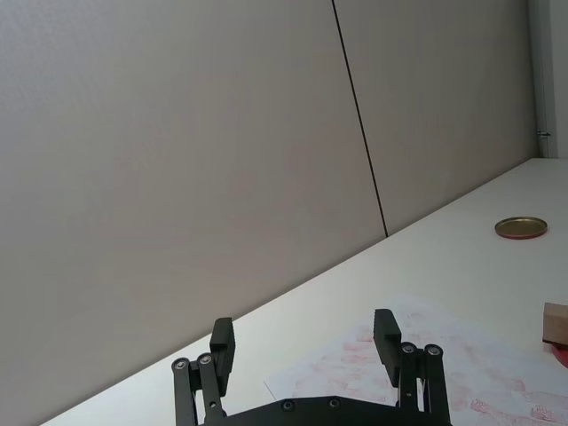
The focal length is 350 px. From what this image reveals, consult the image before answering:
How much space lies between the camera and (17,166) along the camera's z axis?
0.378 metres

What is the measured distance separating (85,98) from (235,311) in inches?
13.79

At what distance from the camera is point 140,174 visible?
43.9 cm

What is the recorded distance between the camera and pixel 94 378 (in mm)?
453

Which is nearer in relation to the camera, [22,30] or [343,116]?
[22,30]

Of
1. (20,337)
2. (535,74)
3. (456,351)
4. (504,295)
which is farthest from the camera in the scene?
(535,74)

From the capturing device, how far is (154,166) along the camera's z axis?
1.461 ft

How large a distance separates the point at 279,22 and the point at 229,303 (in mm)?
415

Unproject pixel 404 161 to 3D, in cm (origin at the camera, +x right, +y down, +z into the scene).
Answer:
(22.7, -10.0, 65.3)

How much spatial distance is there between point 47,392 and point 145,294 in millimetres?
161

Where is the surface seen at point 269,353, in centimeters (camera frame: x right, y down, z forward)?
(-1.5, 14.9, 37.4)

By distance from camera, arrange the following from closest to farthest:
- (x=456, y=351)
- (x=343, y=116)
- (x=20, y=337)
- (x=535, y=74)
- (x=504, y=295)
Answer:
(x=456, y=351)
(x=504, y=295)
(x=20, y=337)
(x=343, y=116)
(x=535, y=74)

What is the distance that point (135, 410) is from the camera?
0.350 m

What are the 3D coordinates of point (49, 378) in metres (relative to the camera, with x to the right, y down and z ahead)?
(-0.289, 0.203, 0.428)

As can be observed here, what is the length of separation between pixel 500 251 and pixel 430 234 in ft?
0.312

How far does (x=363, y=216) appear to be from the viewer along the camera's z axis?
24.66 inches

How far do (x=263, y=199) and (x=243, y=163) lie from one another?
63 millimetres

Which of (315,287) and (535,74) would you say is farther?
(535,74)

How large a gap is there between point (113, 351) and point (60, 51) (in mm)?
372

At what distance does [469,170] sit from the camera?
726mm

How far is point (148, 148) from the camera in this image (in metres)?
0.438

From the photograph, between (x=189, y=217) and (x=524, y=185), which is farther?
(x=524, y=185)

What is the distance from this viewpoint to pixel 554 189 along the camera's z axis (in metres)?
0.549
